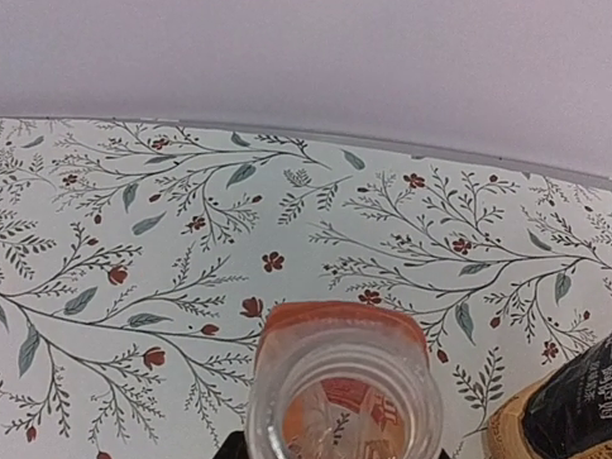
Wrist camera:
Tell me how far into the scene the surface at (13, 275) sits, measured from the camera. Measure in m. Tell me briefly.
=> Close to 0.293 m.
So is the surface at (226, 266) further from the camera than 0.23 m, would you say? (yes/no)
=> yes
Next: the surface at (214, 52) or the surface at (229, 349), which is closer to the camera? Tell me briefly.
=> Going with the surface at (229, 349).
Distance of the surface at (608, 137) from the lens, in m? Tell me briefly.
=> About 0.365 m.
